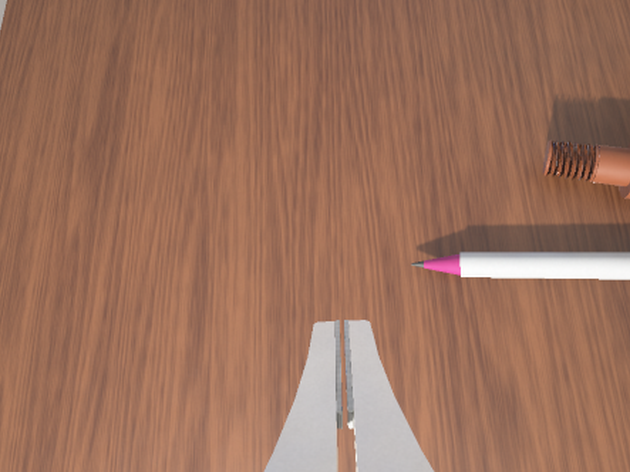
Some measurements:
(1) Determine how far the end effector tips are from the bolt at 615,165.
Solution: From the end effector fingertips to the bolt at 615,165 it is 5.3 in.
(2) Determine how far the end effector tips are from the pen.
Solution: From the end effector fingertips to the pen it is 4.4 in.
(3) Determine how far the end effector tips are from the spot at 477,30.
Solution: From the end effector fingertips to the spot at 477,30 it is 7.2 in.
